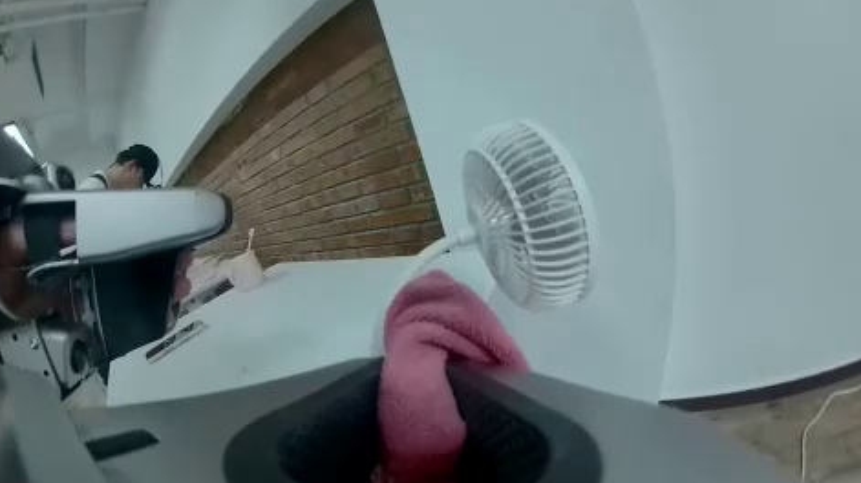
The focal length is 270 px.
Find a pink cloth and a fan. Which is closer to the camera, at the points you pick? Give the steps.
Pink cloth: pixel (434, 328), depth ~ 9.9 cm
Fan: pixel (532, 214), depth ~ 15.1 cm
Compare the depths: 9.9 < 15.1
Closer to the camera: pink cloth
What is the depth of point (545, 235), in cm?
14.9
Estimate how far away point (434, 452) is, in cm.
7.8
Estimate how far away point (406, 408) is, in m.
0.084
